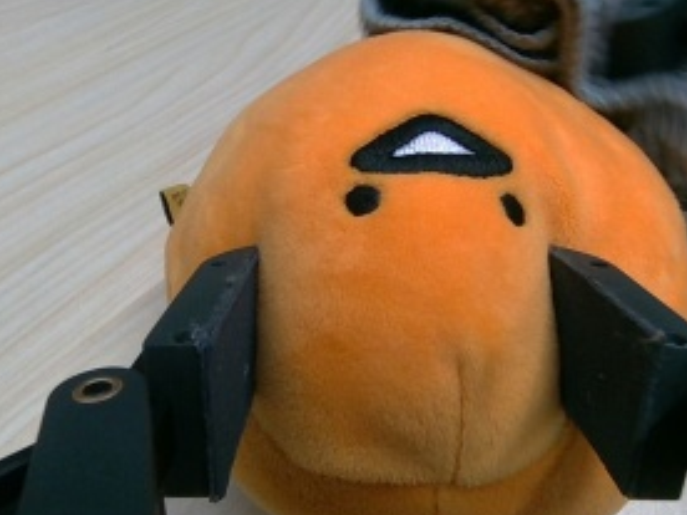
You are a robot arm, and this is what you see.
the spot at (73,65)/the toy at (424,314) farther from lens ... The spot at (73,65).
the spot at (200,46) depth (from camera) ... 13 inches.
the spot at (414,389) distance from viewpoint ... 3 inches.
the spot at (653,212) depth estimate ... 4 inches.
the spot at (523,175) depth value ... 4 inches.
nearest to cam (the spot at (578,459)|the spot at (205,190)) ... The spot at (578,459).
